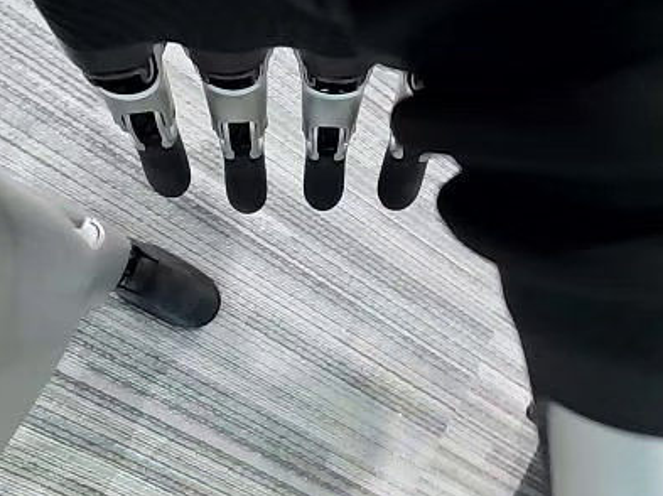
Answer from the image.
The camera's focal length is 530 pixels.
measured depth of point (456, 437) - 0.63 m.
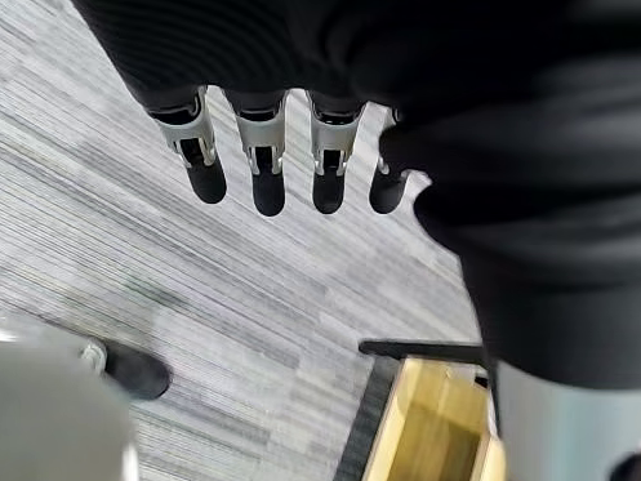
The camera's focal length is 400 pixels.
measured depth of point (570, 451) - 0.06 m.
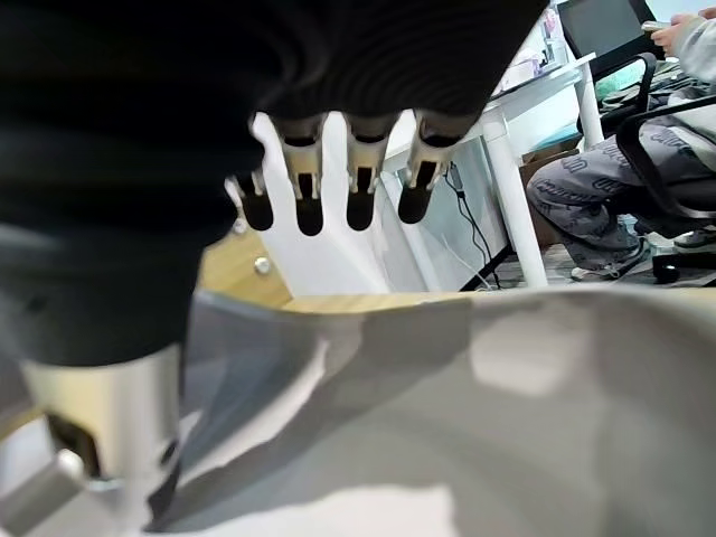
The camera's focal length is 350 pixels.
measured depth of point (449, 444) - 0.12 m.
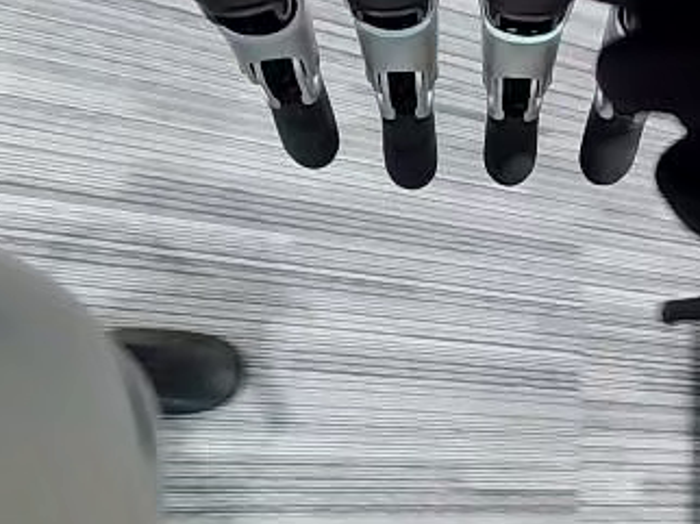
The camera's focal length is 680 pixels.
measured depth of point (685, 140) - 0.06 m.
